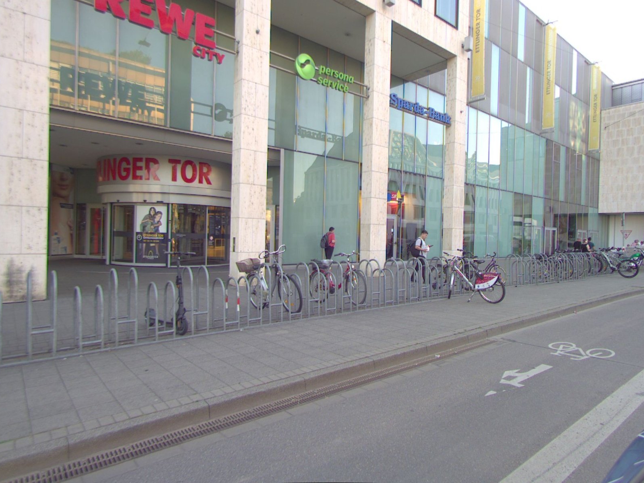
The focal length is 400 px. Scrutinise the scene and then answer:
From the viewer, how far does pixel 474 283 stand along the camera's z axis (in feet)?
30.4

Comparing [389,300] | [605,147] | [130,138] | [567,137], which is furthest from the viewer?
[605,147]

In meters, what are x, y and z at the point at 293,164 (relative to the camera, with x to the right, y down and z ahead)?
(-1.13, -2.96, 15.91)

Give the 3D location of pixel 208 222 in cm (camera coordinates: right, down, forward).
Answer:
(-462, -73, 1631)

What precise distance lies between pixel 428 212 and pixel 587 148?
24.3 meters

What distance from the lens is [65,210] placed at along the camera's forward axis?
18906 mm

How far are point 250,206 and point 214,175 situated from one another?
5629 mm

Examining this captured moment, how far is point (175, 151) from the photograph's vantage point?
1469 cm

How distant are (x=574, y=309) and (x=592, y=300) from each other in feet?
4.36

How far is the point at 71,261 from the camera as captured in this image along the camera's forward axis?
1682 centimetres

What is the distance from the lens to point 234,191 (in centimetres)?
1111

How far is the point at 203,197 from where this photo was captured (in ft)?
52.2

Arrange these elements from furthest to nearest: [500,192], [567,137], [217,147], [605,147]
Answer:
[605,147]
[567,137]
[500,192]
[217,147]

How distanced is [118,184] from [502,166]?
2265 cm

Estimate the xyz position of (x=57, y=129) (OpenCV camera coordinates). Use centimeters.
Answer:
(-777, -318, 1187)

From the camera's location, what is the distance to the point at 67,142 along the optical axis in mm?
13682

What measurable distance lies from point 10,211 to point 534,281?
14062mm

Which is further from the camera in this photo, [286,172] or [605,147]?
[605,147]

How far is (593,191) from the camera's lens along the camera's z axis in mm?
38908

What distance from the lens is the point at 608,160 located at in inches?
1495

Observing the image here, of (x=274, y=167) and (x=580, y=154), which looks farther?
(x=580, y=154)

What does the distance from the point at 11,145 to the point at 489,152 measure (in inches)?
959

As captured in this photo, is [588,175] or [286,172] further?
[588,175]
